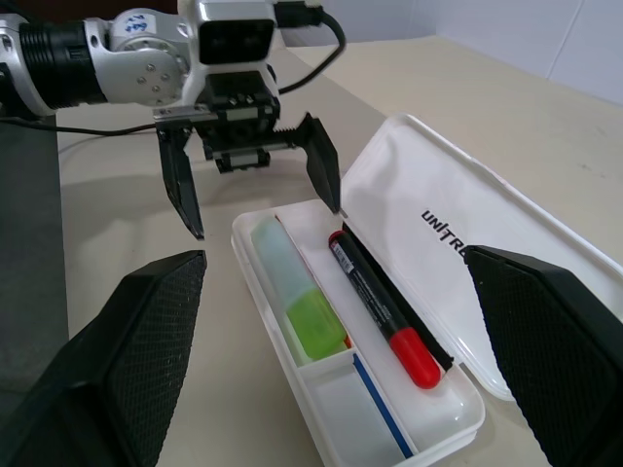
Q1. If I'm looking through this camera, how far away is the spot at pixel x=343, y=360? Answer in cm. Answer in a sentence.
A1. From where the picture was taken, the spot at pixel x=343, y=360 is about 22.7 cm away.

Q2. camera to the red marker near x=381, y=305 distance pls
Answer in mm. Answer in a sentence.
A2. Relative to the camera, the red marker near x=381, y=305 sits at a depth of 245 mm.

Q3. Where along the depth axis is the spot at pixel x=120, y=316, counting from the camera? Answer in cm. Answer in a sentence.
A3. The camera sees the spot at pixel x=120, y=316 at a depth of 6.4 cm.

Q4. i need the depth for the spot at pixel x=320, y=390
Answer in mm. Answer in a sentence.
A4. Seen from the camera, the spot at pixel x=320, y=390 lies at a depth of 217 mm.

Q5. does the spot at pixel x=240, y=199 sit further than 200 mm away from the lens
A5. Yes

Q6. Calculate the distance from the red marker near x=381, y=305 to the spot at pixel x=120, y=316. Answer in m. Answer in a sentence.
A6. The distance of the red marker near x=381, y=305 from the spot at pixel x=120, y=316 is about 0.200 m.

